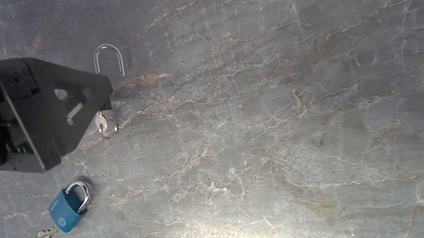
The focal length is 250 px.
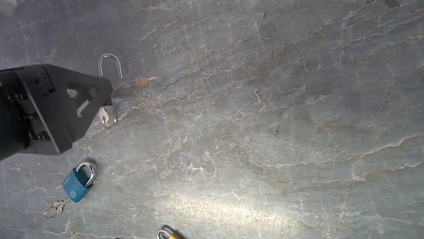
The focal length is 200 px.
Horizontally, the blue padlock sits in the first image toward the left.
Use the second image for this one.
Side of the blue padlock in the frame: left.
